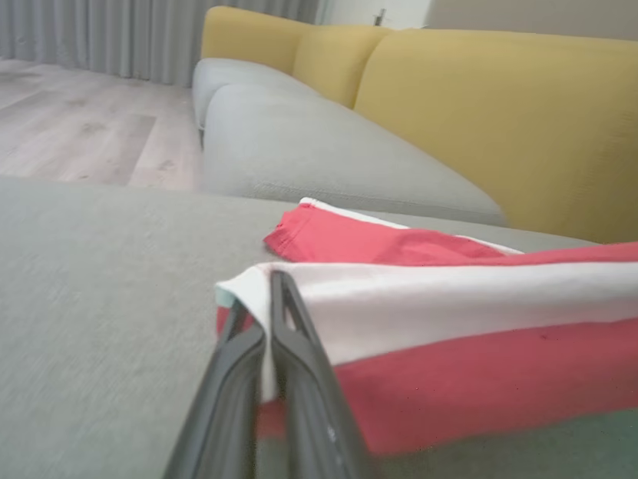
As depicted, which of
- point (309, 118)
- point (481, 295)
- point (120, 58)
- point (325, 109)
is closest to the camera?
point (481, 295)

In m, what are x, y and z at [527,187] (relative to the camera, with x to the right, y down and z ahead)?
(0.421, -0.104, 0.825)

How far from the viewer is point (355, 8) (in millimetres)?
2561

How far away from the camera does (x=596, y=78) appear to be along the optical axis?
2.379 ft

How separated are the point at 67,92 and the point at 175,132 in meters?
0.938

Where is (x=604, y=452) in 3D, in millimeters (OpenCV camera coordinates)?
(158, 118, 219)

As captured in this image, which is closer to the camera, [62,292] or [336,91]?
[62,292]

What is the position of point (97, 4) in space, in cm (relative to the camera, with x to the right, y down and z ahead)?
(-176.8, -190.0, 281.4)

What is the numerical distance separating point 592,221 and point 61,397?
0.876 meters

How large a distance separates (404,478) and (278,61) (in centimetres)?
281.7

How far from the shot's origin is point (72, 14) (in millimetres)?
2794

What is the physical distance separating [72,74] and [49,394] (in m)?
3.449

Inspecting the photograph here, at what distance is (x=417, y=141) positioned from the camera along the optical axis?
3.951 ft

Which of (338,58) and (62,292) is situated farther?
(338,58)

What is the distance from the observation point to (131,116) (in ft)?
6.596

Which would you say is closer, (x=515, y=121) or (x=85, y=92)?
(x=515, y=121)

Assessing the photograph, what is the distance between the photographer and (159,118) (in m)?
2.110

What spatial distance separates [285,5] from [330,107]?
2511 mm

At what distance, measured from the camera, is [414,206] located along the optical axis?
69.0cm

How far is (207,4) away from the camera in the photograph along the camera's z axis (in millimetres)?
3050

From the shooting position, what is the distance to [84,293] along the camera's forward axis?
211 millimetres

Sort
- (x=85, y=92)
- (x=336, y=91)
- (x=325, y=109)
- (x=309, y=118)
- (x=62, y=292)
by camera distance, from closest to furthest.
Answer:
1. (x=62, y=292)
2. (x=309, y=118)
3. (x=325, y=109)
4. (x=336, y=91)
5. (x=85, y=92)

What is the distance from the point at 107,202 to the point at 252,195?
304 mm
